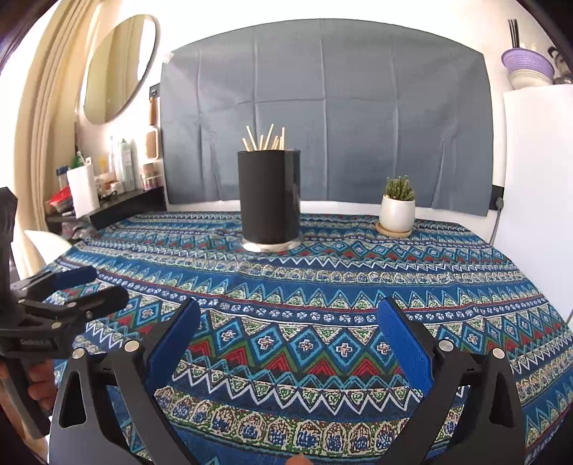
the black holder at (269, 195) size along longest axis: 162 millimetres
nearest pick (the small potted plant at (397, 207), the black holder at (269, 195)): The black holder
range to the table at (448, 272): 268 millimetres
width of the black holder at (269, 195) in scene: 98 millimetres
